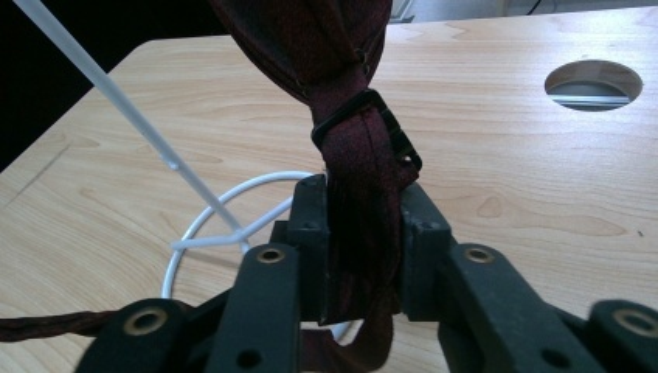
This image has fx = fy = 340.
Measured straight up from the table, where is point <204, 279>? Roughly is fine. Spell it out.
Zero centimetres
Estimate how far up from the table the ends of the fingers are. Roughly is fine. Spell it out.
Eight centimetres
